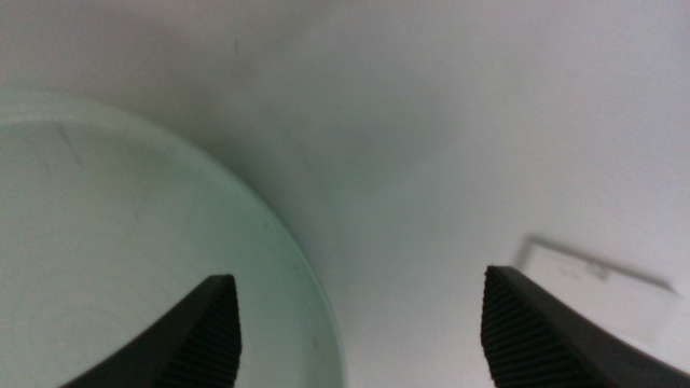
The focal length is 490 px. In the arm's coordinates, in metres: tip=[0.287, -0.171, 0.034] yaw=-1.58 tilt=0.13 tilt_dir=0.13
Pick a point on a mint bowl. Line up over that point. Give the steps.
Mint bowl: pixel (119, 259)
Going straight down, the gripper lands at: (364, 251)
Error right in the picture: about -0.090 m
Error up in the picture: about -0.004 m
Picture right, in the arm's axes = (cos(yaw), sin(yaw)) = (cos(-1.58), sin(-1.58)) = (-0.009, -1.000)
Picture up, in the arm's axes = (-sin(yaw), cos(yaw)) = (1.000, -0.009)
Move = error right * picture right + error up * picture up = -0.090 * (-0.009, -1.000) + (-0.004) * (1.000, -0.009) = (-0.003, 0.090) m
Goal = tip + move = (0.287, -0.171) + (-0.003, 0.090) = (0.284, -0.081) m
Distance to move = sqrt((-0.003)^2 + 0.090^2) = 0.090 m
Lined up to begin with (within 0.02 m)? 0.090 >= 0.02, so no
